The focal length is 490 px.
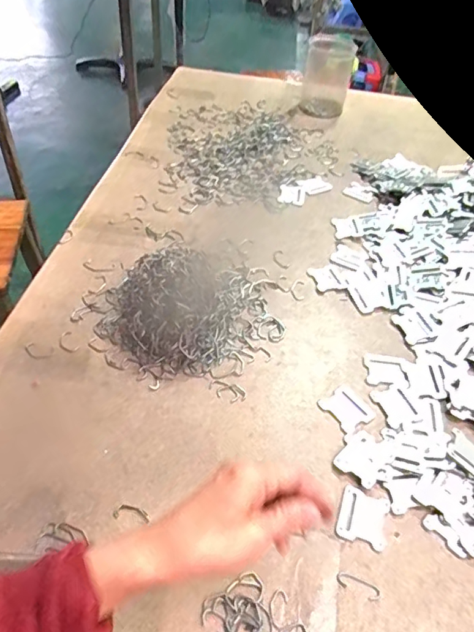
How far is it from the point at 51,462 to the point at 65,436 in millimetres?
29

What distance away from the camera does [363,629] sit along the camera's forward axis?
401mm

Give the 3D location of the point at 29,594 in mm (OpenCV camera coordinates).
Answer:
(-118, 158, 279)

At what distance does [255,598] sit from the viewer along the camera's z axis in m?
0.409

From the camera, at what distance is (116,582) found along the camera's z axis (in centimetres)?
28.4

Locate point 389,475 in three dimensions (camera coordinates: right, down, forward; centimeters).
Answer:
(15.2, 15.9, 48.8)

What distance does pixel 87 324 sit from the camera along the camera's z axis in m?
0.609

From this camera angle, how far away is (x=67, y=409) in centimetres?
52.6

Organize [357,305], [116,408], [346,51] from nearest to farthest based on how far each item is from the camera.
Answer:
[116,408]
[357,305]
[346,51]

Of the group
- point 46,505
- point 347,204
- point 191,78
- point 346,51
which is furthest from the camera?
point 191,78

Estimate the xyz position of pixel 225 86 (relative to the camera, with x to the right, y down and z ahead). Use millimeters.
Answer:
(-26, -530, 1130)

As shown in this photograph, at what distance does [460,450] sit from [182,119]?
81.7 cm

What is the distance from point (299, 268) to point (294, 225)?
106mm

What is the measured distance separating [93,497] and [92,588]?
0.192 m

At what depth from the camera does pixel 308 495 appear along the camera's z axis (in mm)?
342

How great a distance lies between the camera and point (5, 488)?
1.519 feet

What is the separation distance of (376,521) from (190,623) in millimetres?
188

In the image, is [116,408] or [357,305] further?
[357,305]

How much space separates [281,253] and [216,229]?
0.363 feet

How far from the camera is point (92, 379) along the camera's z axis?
555mm

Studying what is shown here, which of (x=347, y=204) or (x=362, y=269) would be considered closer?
(x=362, y=269)

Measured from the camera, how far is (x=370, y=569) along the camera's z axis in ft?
1.420

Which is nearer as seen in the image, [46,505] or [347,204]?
[46,505]
